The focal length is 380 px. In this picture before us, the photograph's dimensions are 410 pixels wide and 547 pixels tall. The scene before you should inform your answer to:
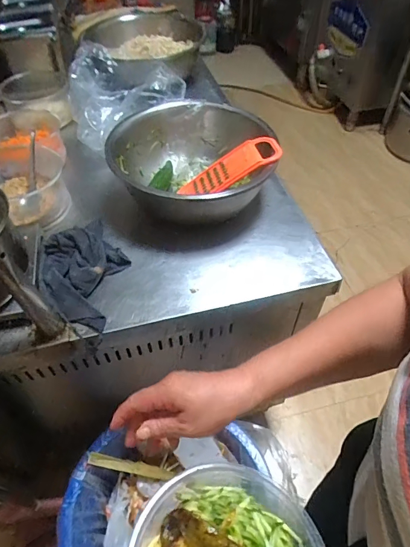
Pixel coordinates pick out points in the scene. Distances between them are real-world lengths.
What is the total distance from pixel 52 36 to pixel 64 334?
868mm

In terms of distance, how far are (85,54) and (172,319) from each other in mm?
846

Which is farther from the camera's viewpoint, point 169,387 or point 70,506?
point 70,506

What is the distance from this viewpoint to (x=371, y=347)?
1.247 feet

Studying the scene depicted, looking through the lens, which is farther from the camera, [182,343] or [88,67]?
[88,67]

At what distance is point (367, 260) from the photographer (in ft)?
6.63

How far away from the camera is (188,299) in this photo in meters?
0.67

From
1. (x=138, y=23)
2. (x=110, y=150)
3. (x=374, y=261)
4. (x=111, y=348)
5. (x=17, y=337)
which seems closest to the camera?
(x=17, y=337)

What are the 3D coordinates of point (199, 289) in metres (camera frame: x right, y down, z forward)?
(-0.009, 0.028, 0.677)

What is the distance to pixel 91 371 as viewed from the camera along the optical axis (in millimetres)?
760

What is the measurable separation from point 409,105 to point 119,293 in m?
2.31

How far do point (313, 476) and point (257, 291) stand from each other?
880 mm

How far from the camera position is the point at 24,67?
1115 millimetres

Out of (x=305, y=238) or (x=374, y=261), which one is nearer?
(x=305, y=238)

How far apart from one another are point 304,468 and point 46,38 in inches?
59.75

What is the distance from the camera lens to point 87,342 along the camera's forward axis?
0.64m

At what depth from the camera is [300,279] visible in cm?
70.2

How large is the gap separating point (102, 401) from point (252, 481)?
379 millimetres

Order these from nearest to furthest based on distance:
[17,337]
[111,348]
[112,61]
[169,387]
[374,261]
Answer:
[169,387], [17,337], [111,348], [112,61], [374,261]

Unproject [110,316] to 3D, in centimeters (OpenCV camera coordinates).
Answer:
(-16.0, 7.2, 64.5)

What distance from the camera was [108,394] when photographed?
0.87m

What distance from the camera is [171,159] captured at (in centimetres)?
92.2

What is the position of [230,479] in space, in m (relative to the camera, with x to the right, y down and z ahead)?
(0.055, 0.448, 0.832)
